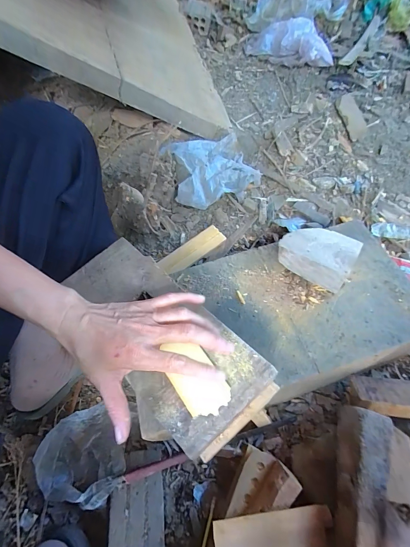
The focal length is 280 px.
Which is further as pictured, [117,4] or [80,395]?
[117,4]

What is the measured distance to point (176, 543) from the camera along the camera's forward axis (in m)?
0.40

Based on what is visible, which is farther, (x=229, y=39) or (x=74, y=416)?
(x=229, y=39)

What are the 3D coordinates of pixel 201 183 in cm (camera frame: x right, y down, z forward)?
(-1.0, -21.4, 67.4)

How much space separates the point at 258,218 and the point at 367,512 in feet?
1.82

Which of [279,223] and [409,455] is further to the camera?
[279,223]

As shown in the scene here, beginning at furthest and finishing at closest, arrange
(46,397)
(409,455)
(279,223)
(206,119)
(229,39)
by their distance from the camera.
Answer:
(229,39) → (206,119) → (279,223) → (46,397) → (409,455)

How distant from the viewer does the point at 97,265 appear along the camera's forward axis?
41.7 cm

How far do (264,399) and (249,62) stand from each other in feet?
3.68

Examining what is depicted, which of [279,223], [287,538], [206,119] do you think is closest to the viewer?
[287,538]

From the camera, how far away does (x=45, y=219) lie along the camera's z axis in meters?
0.36

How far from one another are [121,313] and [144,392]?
0.306 ft

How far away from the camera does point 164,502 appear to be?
1.392 feet

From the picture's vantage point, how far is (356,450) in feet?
1.24

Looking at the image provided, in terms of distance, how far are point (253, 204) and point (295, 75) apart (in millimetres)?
588

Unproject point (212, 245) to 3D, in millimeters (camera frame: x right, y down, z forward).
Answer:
(16, -65, 660)

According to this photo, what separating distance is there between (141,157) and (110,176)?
0.14m

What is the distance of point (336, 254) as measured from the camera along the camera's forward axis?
0.44 meters

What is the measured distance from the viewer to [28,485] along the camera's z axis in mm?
441

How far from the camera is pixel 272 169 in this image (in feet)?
2.51

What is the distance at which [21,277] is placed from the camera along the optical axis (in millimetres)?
276

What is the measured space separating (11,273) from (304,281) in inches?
15.78

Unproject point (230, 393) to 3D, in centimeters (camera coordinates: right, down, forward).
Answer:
(2.7, 13.0, 30.8)
